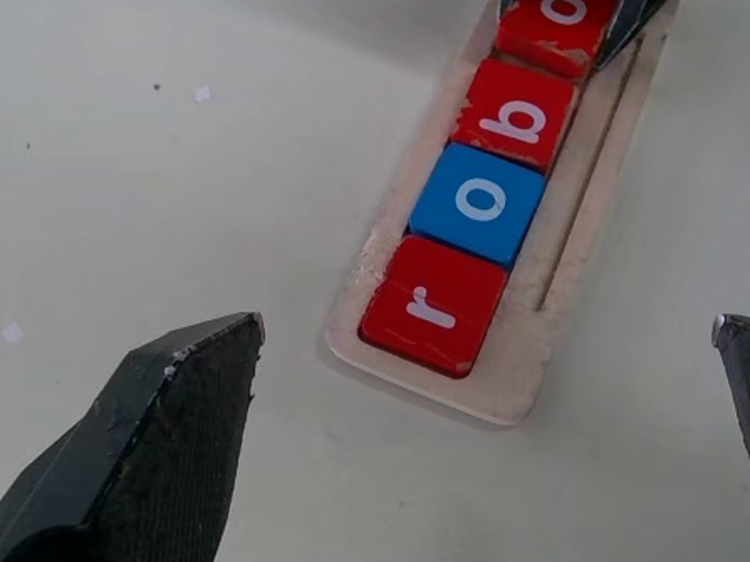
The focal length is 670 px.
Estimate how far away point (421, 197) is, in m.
0.189
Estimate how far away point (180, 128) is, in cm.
21.0
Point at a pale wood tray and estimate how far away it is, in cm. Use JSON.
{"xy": [499, 395], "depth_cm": 17.3}
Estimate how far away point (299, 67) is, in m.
0.217
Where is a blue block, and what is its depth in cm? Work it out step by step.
Position in the image: (475, 207)
Edges: (426, 183), (529, 224)
Span in the image = √((529 - 426)² + (224 - 183)²) = 111 px
True span ≈ 3.2 cm
Depth = focal length · true span / span in the image = 670 · 3.2 / 111 = 19.3 cm
